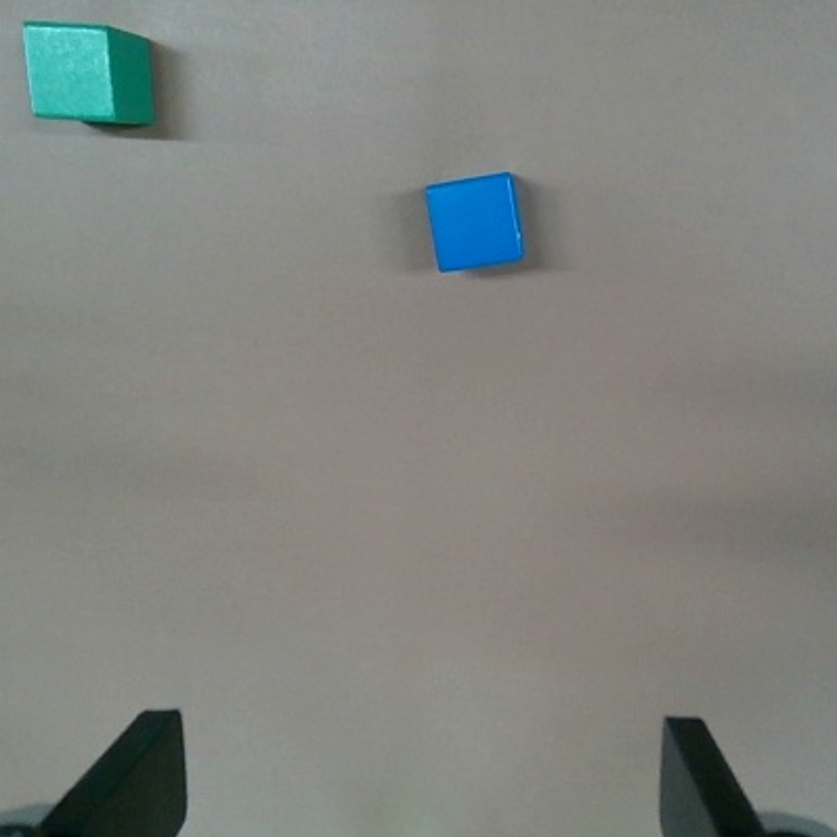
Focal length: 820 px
How much up or down, in end-effector terms, separates the jaws' aim from the block at <91, 74>? Tell me briefly.
Answer:
Moving 228 mm up aligns it.
Is the block at <91, 74> left or right of the robot hand? Tell me briefly.
Answer:
Left, no doubt.
How far forward of the tool tip is the block at <91, 74>, along the tool axis? Tell me briefly.
Answer:
About 312 mm.
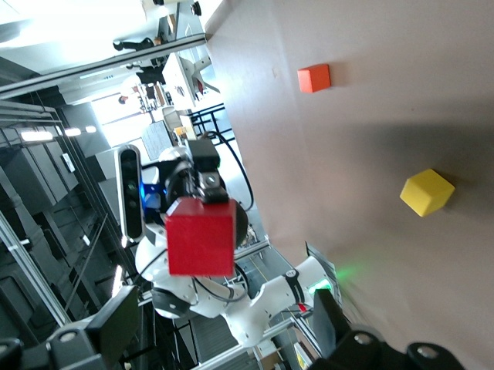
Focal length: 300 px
How much up or down, in end-effector terms, separates the jaws' aim from the red block at <199, 229>? Tell me briefly.
Answer:
Moving 26 mm up aligns it.
Is the red block at <199, 229> left or right of the robot hand? Tell me briefly.
Answer:
Left, no doubt.
How far forward of the tool tip is the yellow cube at <426, 193>, along the tool axis? Tell me briefly.
Answer:
About 291 mm.
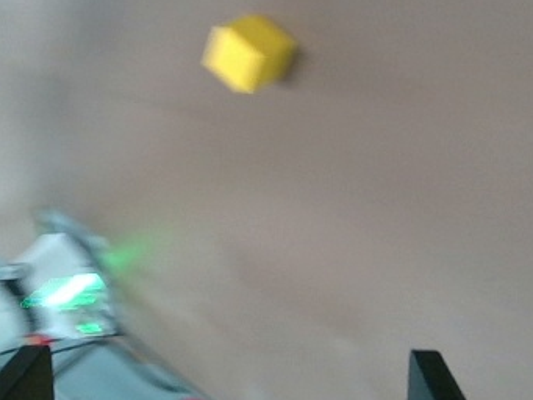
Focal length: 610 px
How much up or down, in end-effector terms, separates the jaws' aim from the block at <250, 53>? Tell me briefly.
Answer:
Moving 95 mm up aligns it.
How far forward of the tool tip is the block at <250, 53>, along the tool axis? Tell me briefly.
Answer:
About 394 mm.
